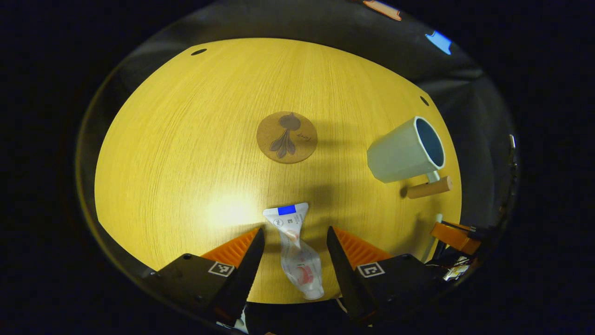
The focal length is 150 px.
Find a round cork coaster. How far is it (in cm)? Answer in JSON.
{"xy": [286, 131], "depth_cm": 17.4}
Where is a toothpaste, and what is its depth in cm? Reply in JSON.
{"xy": [300, 258], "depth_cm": 11.7}
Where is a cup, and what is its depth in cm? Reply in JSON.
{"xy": [406, 154], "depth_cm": 12.1}
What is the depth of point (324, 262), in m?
0.14
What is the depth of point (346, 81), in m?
0.24
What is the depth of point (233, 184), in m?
0.15
